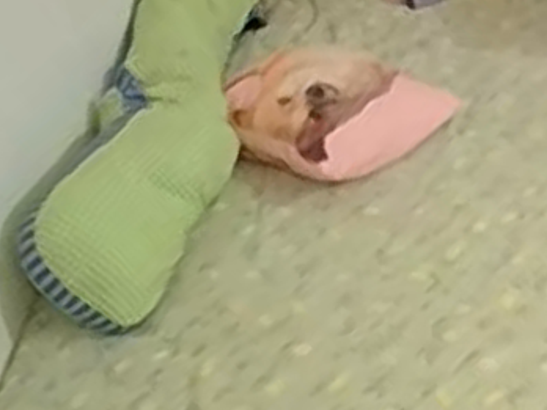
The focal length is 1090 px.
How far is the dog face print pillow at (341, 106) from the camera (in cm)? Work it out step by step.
Endpoints: (232, 79), (416, 147)
True size ~ 27.2 cm
Size in pixels = sqrt((416 - 232)**2 + (147 - 79)**2) = 196 px
Distance from the camera = focal length * true size / size in pixels = 1090 * 27.2 / 196 = 151.3 cm
